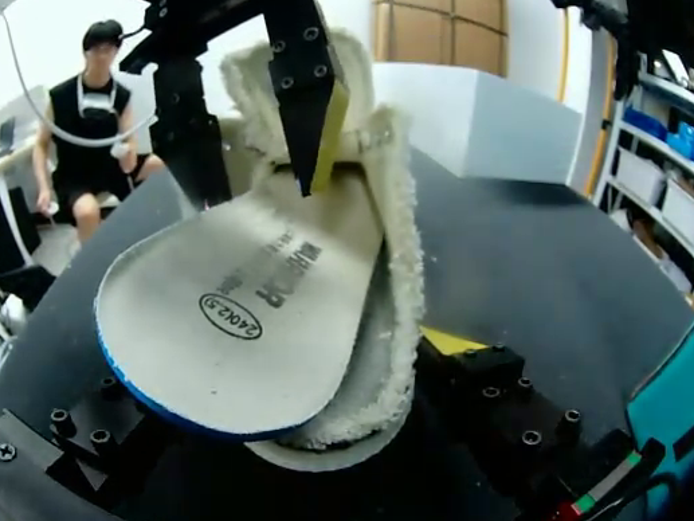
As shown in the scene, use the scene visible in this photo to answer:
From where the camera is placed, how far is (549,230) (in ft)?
0.827

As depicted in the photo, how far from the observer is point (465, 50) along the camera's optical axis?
1.117 meters

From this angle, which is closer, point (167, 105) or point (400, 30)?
point (167, 105)

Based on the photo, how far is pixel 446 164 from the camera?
0.369m

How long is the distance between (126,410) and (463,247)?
0.733 ft

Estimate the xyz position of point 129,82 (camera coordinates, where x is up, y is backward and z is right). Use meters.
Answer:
(0.969, -0.996, -1.196)

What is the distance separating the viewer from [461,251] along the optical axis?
207 millimetres

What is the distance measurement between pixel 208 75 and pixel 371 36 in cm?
87.3

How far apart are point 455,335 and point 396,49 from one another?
1.436m

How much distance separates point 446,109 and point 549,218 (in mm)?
201

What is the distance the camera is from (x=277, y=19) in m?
0.074

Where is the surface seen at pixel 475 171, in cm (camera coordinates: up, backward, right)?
(11.6, -34.4, 17.7)

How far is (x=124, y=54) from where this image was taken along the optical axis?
876 millimetres

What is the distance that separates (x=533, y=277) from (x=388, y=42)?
4.528 feet

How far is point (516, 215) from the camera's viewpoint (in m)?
0.269

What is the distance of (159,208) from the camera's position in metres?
0.220

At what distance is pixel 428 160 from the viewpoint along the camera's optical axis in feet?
1.275

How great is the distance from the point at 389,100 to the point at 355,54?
0.420 meters

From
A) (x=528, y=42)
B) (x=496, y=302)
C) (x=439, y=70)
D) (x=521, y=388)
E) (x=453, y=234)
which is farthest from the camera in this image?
(x=528, y=42)

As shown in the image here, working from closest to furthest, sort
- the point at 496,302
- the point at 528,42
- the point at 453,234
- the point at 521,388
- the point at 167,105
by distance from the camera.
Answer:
the point at 521,388 → the point at 167,105 → the point at 496,302 → the point at 453,234 → the point at 528,42

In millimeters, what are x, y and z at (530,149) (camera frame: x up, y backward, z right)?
(158, -345, 288)

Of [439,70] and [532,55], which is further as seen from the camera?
[532,55]

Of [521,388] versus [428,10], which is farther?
[428,10]
